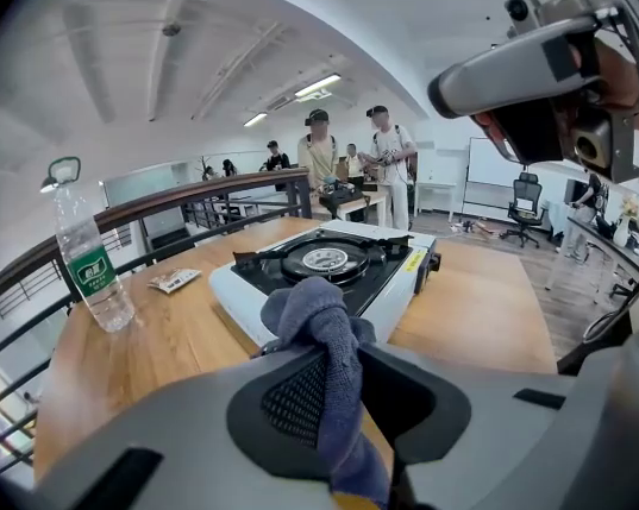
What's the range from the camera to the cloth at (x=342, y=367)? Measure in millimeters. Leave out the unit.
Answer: 82
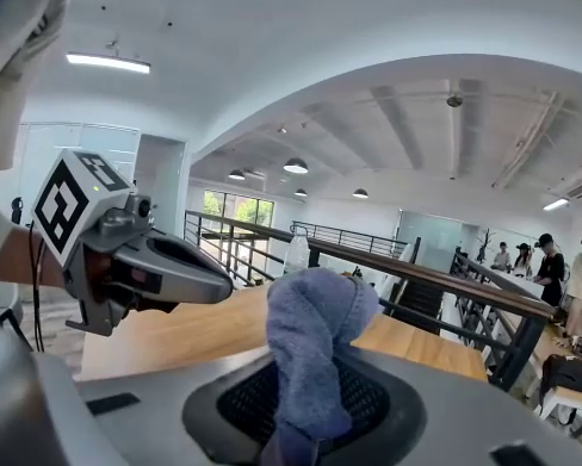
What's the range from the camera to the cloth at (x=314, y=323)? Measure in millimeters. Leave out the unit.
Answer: 85
